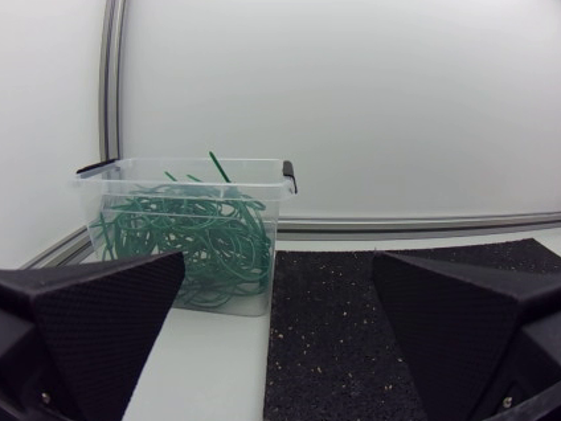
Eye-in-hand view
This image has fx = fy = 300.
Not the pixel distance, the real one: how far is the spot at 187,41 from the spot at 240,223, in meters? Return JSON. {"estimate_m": 0.453}
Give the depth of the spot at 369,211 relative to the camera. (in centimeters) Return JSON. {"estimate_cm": 64.8}
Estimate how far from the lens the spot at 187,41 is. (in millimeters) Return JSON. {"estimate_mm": 537}
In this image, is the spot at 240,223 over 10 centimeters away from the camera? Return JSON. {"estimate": true}
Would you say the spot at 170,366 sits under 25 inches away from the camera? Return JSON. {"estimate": true}
